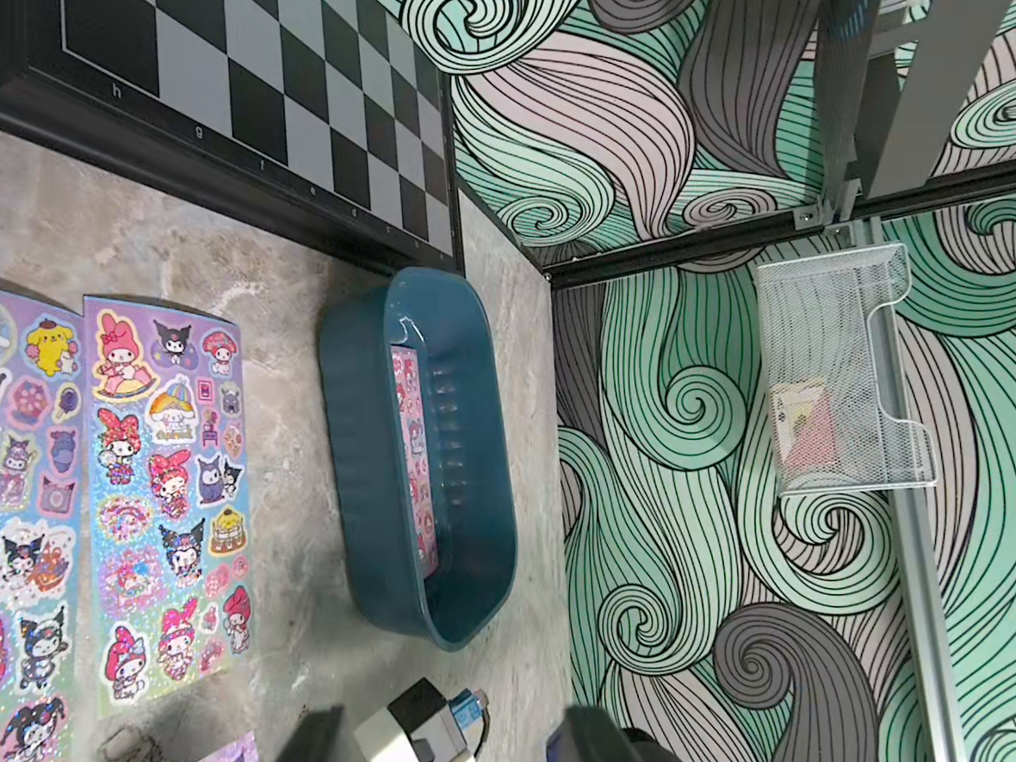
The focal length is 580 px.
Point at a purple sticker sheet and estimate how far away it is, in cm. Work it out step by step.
Pixel: (159, 357)
Edges: (89, 505), (247, 497)
Span in pixels = sqrt((247 - 89)**2 + (505 - 497)**2) = 158 px
Actual span ~ 8.0 cm
Depth = focal length * actual span / span in pixels = 580 * 8.0 / 158 = 29.4 cm
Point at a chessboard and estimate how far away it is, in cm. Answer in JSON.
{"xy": [176, 41], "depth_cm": 26.7}
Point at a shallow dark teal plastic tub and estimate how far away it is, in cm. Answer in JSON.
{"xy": [424, 314], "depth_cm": 47.9}
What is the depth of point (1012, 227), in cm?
69.3
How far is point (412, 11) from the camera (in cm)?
48.1
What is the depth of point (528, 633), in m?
0.678
